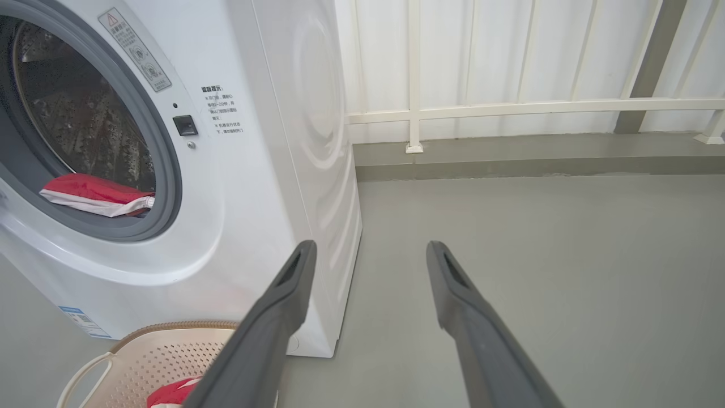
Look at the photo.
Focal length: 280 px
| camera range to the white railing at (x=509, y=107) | 1026 mm. |
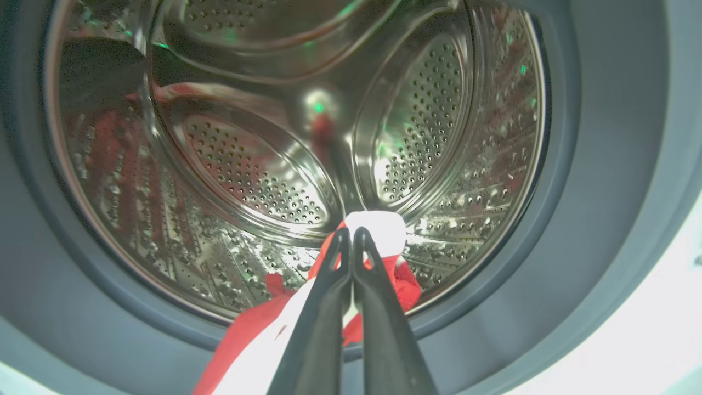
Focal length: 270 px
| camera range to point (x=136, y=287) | 189 mm. |
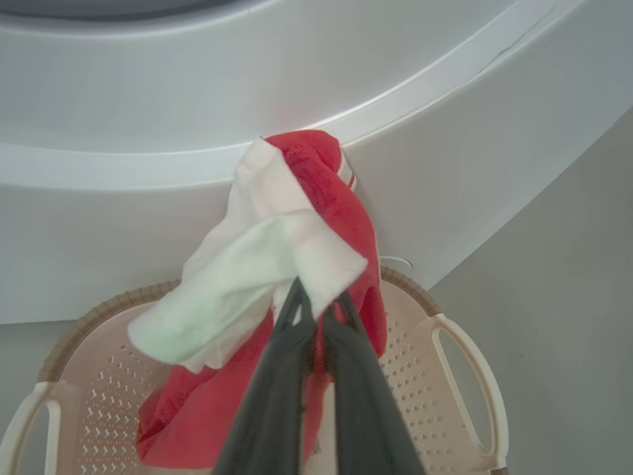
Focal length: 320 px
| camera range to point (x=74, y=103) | 148 mm. |
